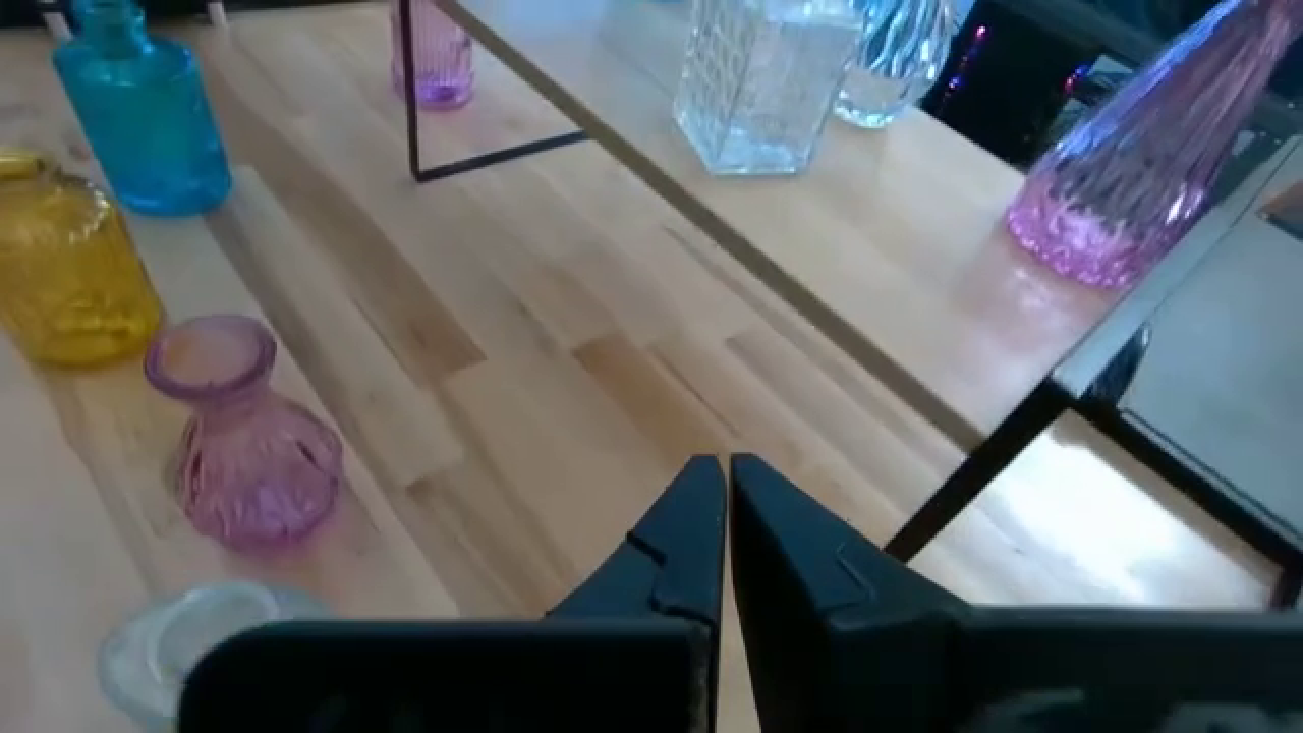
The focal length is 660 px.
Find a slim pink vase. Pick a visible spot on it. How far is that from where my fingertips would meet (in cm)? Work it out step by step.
Where the fingertips would meet: at (728, 479), depth ~ 10.9 cm
Slim pink vase: at (1110, 200), depth ~ 28.4 cm
Forward = object depth - fingertip depth = 28.4 - 10.9 = 17.5 cm
Right of the fingertips ~ 18.3 cm
Down from the fingertips ~ -9.0 cm
Distance = sqrt(forward**2 + right**2 + down**2) = sqrt(17.5**2 + 18.3**2 + (-9.0)**2) = 26.9 cm
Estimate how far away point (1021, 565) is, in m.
0.37
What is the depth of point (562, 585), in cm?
30.7
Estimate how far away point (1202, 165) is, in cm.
26.5
